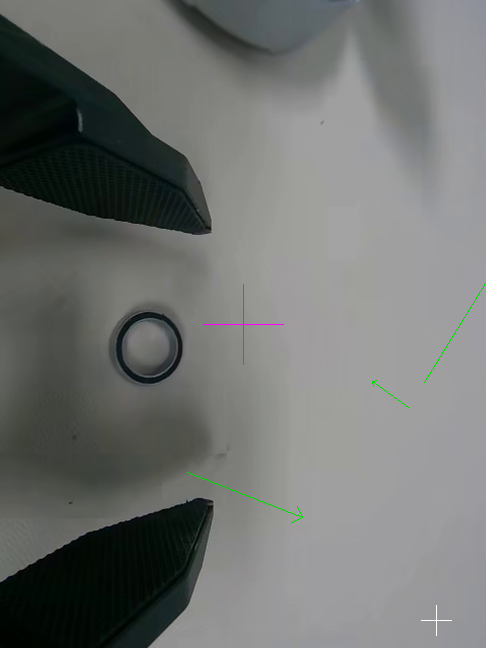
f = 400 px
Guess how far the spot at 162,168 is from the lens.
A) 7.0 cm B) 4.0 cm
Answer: A)
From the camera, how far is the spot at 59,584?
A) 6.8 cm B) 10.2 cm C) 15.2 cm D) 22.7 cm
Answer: A)
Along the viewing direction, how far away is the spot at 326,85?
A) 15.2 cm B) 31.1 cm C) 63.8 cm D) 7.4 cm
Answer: A)
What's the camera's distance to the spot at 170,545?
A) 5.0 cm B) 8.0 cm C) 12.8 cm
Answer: B)
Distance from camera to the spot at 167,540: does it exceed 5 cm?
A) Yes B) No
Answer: A)
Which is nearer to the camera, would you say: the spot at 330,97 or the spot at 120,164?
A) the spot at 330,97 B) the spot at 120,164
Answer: B)
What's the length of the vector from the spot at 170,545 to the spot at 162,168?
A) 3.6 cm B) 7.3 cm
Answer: B)
